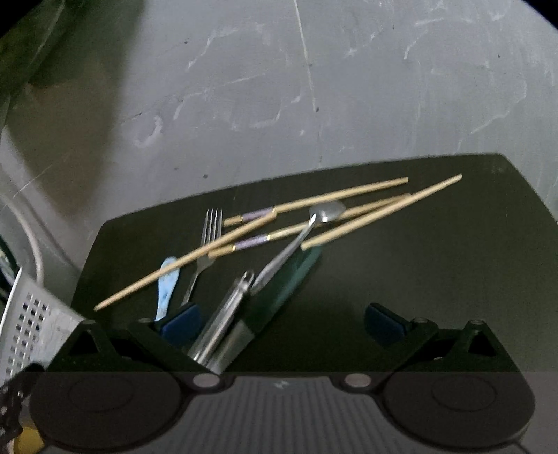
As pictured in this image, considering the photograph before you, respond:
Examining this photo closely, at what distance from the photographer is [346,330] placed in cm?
19.9

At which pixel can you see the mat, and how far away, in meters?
[436,251], 0.224 meters

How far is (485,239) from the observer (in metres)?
0.217

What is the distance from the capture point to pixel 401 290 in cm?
20.9

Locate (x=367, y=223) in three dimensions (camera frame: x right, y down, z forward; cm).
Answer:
(8.9, -1.8, 26.0)

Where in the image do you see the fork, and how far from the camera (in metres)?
(208, 238), 0.284 metres

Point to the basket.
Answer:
(31, 321)

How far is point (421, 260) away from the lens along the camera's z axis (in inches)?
8.75

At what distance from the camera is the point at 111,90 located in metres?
0.214

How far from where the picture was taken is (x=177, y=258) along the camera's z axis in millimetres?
281

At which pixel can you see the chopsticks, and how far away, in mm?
(297, 229), 269 mm

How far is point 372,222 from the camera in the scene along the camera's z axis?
261 mm

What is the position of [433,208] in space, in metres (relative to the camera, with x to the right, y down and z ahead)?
(0.172, -0.036, 0.255)

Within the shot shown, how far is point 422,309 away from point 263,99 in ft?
0.861

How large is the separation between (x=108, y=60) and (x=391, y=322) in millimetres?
346

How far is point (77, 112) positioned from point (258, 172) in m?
0.265

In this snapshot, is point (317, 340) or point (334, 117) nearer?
point (317, 340)

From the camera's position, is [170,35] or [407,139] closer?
[170,35]

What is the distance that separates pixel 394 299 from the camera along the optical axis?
0.206 m

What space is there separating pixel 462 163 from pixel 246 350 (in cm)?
36.1
